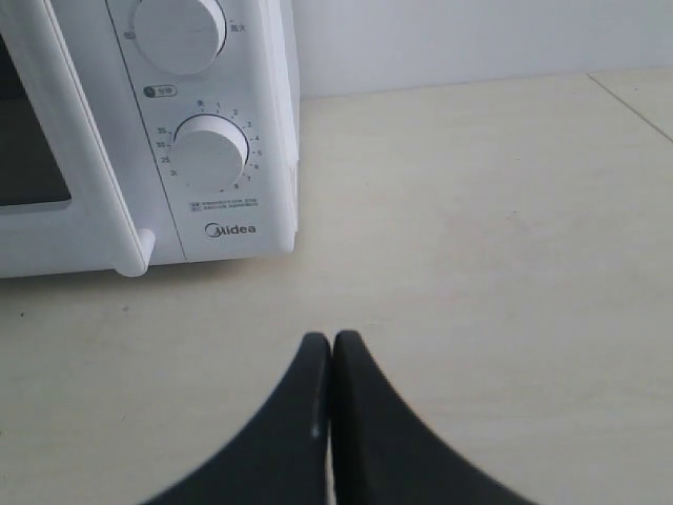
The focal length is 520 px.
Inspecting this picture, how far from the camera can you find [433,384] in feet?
1.003

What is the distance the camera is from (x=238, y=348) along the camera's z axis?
13.31 inches

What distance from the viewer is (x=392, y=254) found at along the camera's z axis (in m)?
0.405

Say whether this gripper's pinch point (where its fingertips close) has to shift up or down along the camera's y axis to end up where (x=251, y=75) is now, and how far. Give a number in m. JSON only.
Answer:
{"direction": "up", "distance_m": 0.121}

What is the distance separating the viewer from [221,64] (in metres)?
0.293

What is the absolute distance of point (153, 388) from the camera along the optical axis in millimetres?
318

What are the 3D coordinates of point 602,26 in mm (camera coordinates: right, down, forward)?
(324, -248, 635)

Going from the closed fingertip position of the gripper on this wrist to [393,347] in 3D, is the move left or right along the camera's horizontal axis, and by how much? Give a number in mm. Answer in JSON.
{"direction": "right", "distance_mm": 38}

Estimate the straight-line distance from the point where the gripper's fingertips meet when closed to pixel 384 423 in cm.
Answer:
4.3

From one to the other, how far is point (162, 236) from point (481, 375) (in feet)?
0.754

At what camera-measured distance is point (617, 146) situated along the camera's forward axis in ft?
1.673

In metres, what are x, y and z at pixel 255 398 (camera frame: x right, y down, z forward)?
(-0.047, 0.099, 0.307)

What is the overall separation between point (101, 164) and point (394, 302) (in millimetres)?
206

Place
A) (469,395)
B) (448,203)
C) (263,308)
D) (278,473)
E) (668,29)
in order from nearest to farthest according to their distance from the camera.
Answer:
(278,473) < (469,395) < (263,308) < (448,203) < (668,29)

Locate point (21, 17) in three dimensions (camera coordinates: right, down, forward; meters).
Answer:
(-0.145, -0.099, 0.242)

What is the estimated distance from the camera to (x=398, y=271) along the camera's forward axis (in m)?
0.387

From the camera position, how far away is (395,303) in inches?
14.23

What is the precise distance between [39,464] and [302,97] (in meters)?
0.499

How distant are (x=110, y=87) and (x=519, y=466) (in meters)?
0.300

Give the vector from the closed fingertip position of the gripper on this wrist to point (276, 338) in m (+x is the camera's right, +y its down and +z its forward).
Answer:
(-0.038, 0.039, 0.223)

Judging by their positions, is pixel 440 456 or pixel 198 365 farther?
pixel 198 365

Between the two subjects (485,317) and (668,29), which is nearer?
(485,317)

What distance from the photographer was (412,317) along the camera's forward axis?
34.9cm

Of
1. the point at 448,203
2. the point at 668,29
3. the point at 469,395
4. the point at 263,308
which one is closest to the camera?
the point at 469,395

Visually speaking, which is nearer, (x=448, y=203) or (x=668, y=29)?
(x=448, y=203)

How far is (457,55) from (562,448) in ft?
1.648

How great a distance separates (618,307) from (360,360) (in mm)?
305
